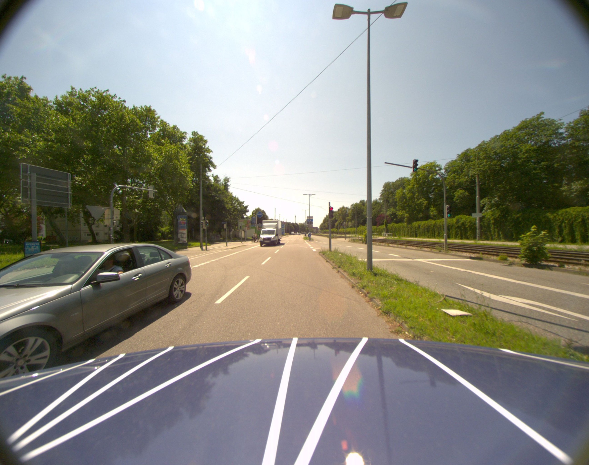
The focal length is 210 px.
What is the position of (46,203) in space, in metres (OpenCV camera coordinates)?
(-15.57, -1.98, 12.90)

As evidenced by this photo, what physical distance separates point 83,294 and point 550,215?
29712 mm

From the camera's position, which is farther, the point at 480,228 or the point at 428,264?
the point at 480,228

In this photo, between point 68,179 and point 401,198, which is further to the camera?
point 401,198

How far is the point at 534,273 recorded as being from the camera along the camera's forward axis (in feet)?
26.2

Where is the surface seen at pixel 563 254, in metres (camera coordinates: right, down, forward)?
(16.26, 1.18, 12.54)

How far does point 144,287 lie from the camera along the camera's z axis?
3769mm

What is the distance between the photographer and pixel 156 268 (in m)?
4.70

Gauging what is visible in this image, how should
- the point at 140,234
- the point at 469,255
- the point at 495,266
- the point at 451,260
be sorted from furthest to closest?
the point at 140,234 > the point at 469,255 > the point at 451,260 > the point at 495,266

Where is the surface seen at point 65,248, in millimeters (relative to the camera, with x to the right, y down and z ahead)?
(-27322, 1660, 24569)

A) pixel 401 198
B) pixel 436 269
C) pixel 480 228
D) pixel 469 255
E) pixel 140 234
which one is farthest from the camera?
pixel 140 234

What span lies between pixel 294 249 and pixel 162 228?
51.3m

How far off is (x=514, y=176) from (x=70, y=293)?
31094mm

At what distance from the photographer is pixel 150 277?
3.98 meters

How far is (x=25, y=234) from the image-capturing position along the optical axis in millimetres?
56681

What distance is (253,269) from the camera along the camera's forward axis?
31.6 feet

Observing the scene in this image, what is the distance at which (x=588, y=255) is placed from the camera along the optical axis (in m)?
12.1

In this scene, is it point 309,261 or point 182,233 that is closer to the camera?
point 309,261

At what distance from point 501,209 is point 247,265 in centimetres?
2737

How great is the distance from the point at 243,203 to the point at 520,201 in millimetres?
51882

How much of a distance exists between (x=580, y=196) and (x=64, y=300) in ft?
124

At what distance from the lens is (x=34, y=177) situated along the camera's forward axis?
12245 millimetres

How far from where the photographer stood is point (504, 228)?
21892 millimetres
